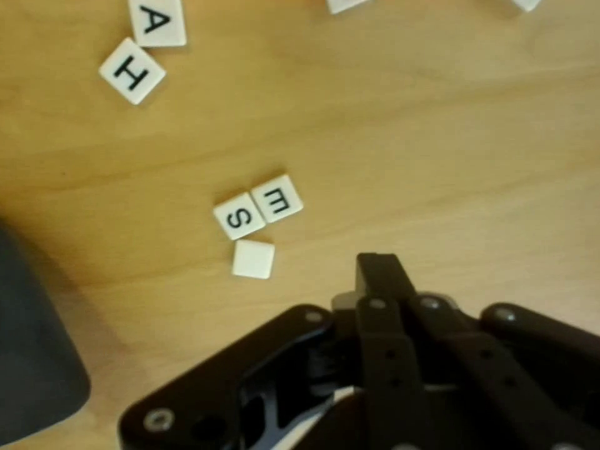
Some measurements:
Find the real distance, not the image one, between the spot at (298, 224) and the spot at (109, 336). Report lengths in mm.
The spot at (298, 224) and the spot at (109, 336) are 122 mm apart.
Need depth of the spot at (530, 175) from the camera. Report lengths in mm.
The spot at (530, 175) has a depth from the camera of 217 mm.
For this image, determine the depth of the spot at (298, 224). Report lengths in mm.
From the lens, the spot at (298, 224) is about 223 mm away.
Work out how far the spot at (405, 265) is from the camera's viewpoint. Report lengths in mm.
The distance between the lens and the spot at (405, 265) is 237 mm.
Depth reading at the spot at (282, 197)? Report lengths in mm.
In this image, the depth of the spot at (282, 197) is roughly 211 mm.
how far away is the spot at (109, 336) from the camera in this shot
Report lengths in mm.
From where the picture was taken, the spot at (109, 336) is about 248 mm away.
Between the spot at (55, 283) and the spot at (205, 117), which is nearer the lens?
For the spot at (205, 117) versus the spot at (55, 283), closer to the camera is the spot at (205, 117).
